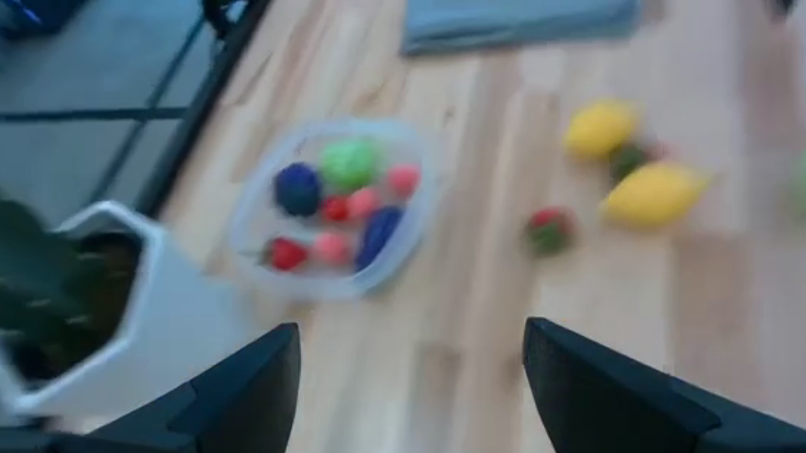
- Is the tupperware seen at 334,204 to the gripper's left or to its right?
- Left.
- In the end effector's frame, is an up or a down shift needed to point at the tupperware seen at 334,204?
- Down.
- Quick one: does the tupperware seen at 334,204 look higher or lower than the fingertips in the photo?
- Higher.
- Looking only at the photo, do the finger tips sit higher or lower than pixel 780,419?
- Higher.
